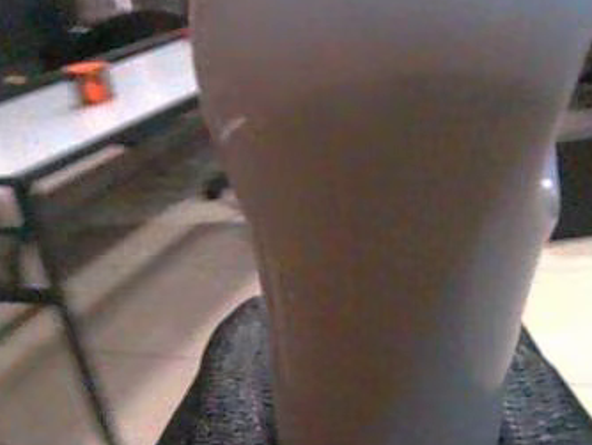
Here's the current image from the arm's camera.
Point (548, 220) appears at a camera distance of 6.0 centimeters.
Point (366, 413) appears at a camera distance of 5.5 centimeters.
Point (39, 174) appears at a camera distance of 105.2 centimeters.
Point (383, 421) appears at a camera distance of 5.5 centimeters.
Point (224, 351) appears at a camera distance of 7.6 centimeters.
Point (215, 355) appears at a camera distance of 7.9 centimeters.
